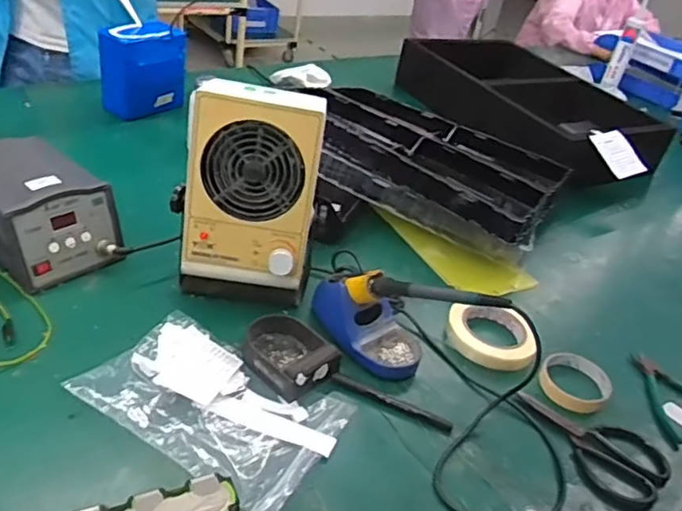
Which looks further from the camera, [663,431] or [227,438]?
[663,431]

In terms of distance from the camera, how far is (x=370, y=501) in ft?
1.79

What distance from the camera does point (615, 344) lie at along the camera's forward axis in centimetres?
79.8

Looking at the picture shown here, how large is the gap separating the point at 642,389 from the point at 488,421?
222 millimetres

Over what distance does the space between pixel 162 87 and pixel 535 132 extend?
0.71 metres

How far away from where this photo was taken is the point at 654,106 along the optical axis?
64.82 inches

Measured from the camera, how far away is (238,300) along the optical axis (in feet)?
2.42

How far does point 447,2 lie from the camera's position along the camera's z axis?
233.0cm

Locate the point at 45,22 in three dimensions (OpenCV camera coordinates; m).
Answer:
(-0.572, -0.451, 1.186)

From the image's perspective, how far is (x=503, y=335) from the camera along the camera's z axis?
0.78 meters

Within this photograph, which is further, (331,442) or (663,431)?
(663,431)

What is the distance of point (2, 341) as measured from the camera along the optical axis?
62.8 cm

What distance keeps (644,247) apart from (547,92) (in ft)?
1.56

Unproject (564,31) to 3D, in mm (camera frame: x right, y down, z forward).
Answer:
(738, -740, 1977)

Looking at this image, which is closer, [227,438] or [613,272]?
[227,438]

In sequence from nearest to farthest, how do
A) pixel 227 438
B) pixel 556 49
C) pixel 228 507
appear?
1. pixel 228 507
2. pixel 227 438
3. pixel 556 49

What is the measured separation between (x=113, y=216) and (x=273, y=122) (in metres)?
0.25

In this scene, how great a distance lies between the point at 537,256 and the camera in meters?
0.93

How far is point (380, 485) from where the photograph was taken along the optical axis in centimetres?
56.0

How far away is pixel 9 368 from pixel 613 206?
102.3 cm

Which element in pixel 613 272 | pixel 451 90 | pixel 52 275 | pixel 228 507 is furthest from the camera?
pixel 451 90

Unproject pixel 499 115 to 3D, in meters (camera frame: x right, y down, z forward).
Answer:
(0.328, -0.289, 1.239)

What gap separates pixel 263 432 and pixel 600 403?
1.263 feet
